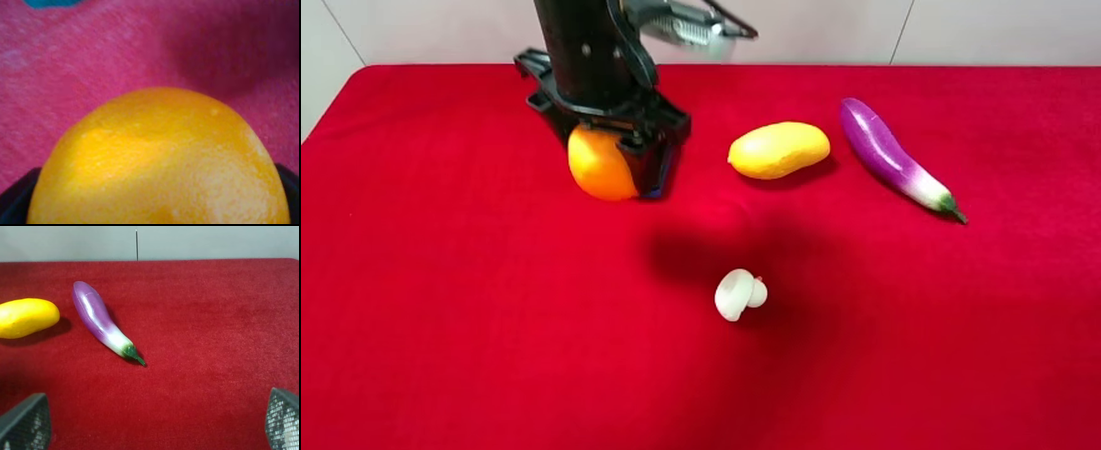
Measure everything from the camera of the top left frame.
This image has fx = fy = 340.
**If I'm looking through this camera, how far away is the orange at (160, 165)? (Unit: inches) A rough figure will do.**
3 in or so.

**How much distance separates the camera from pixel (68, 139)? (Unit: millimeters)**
93 mm.

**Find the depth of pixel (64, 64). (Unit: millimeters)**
Looks like 217 mm.

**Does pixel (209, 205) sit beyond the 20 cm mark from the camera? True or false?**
False

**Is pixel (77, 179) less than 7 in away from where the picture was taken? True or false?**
True

